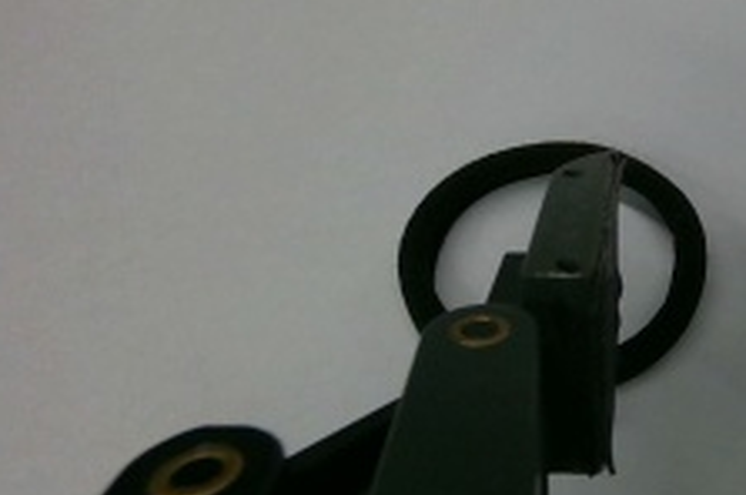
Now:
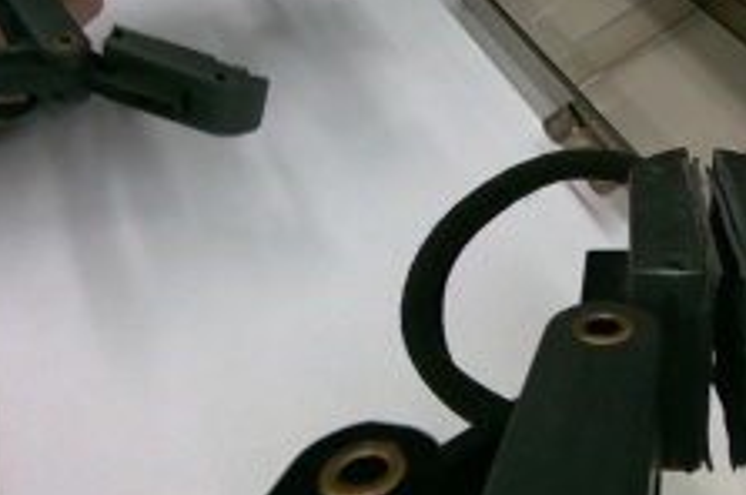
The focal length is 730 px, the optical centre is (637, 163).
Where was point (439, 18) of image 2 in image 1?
out of view
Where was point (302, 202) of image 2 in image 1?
out of view
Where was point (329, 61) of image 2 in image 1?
out of view
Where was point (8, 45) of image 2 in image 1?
out of view
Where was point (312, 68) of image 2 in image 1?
out of view
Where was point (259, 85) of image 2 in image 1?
out of view
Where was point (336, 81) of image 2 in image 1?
out of view
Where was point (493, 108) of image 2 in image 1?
out of view
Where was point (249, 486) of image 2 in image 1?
out of view
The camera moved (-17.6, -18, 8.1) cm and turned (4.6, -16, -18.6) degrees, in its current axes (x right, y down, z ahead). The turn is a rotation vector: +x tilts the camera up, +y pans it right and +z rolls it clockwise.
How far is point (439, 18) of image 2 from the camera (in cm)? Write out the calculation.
Same point in image 1: out of view, so can't triangulate
Estimated depth ≈ 29.4 cm
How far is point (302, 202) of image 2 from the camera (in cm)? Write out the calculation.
Same point in image 1: out of view, so can't triangulate
Estimated depth ≈ 24.5 cm
